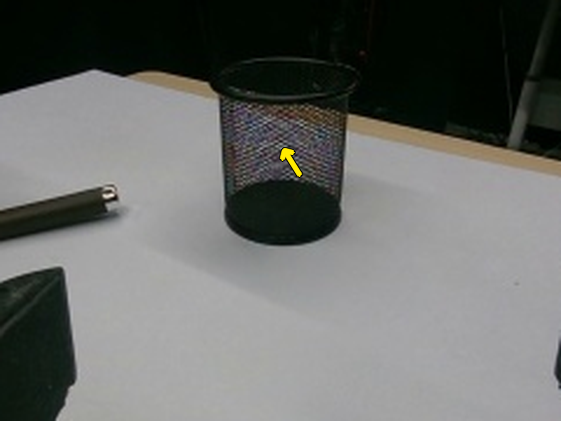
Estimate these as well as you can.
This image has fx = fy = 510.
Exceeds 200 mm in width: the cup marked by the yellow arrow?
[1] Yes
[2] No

[2]

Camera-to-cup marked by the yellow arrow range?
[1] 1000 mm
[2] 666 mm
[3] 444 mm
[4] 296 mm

[4]

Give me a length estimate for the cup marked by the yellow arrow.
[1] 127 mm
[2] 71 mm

[1]

